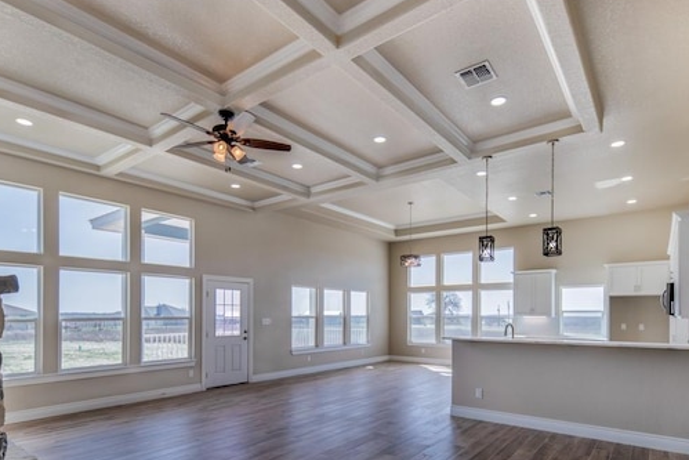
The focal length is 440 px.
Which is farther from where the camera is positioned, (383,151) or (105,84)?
(383,151)

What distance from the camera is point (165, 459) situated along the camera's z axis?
4.10m

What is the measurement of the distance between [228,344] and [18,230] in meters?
3.64

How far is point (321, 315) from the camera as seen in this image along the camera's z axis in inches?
386

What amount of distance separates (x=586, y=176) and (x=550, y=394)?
10.2 feet

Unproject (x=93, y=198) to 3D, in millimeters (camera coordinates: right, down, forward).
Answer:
(-3557, -451, 6402)

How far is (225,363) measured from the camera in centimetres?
784

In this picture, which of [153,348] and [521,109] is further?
[153,348]

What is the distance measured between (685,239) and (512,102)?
2.04 meters

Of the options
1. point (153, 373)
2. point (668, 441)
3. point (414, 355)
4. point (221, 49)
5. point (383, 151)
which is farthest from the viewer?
point (414, 355)

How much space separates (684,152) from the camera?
5277 millimetres

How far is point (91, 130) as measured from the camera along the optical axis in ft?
15.8

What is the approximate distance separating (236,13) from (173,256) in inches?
202

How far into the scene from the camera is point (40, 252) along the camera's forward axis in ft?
19.2

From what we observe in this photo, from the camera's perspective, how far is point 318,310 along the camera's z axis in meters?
9.78

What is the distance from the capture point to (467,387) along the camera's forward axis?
5.54 meters

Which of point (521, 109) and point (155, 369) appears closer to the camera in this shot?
point (521, 109)

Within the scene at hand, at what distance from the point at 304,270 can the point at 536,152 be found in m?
5.62

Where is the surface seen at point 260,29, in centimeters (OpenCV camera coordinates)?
(-62, -148, 329)

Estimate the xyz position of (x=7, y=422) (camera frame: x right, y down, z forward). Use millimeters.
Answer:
(-3898, 2225, 5260)

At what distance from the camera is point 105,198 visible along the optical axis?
257 inches

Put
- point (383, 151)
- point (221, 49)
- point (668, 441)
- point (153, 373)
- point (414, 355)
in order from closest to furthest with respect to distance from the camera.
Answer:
point (221, 49)
point (668, 441)
point (383, 151)
point (153, 373)
point (414, 355)

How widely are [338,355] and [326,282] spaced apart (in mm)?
1705
